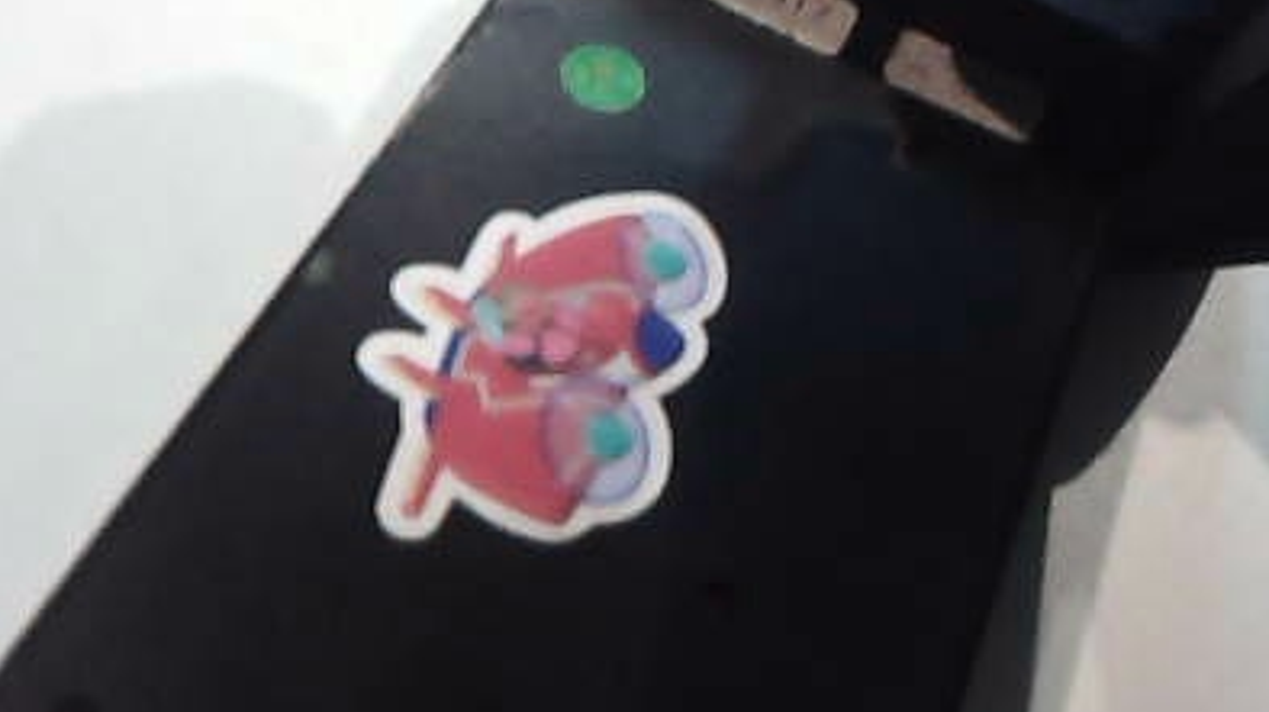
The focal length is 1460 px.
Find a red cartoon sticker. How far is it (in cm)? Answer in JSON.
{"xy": [542, 368], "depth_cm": 15.0}
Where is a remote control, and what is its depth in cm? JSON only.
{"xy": [729, 549], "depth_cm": 14.2}
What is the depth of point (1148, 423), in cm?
20.2
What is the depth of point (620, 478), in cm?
14.5
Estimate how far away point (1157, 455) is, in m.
0.200
